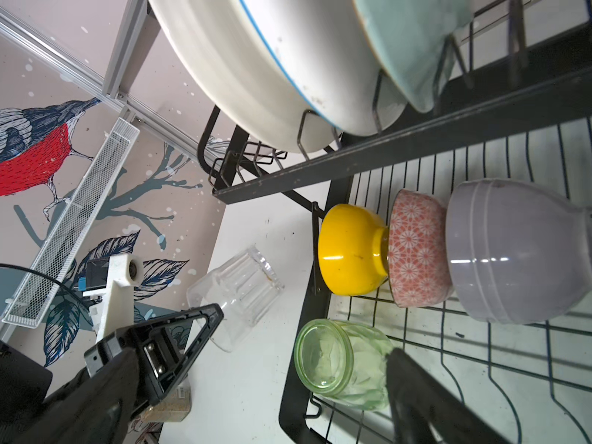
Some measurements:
**Question:** Starting at the middle of the photo, does the path to the pink-patterned bowl at (x=419, y=275) head away from or towards the left border?
A. towards
B. away from
**Answer:** B

**Question:** Which side of the photo is the pink-patterned bowl at (x=419, y=275) not on, right or left?
A. right
B. left
**Answer:** B

